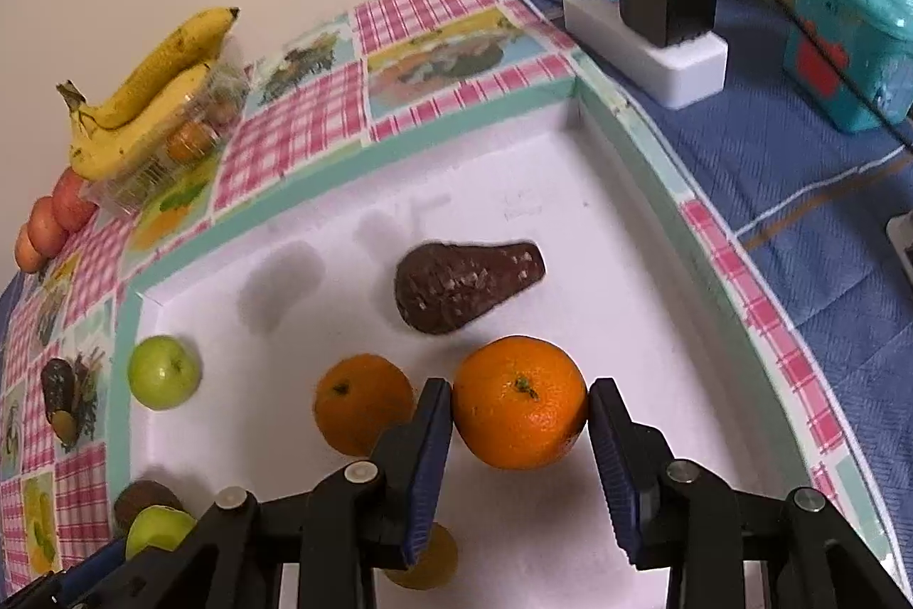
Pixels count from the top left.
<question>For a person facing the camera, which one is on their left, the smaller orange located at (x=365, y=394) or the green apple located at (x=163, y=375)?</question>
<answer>the smaller orange</answer>
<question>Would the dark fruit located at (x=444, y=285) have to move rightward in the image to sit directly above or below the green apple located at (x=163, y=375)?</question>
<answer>no</answer>
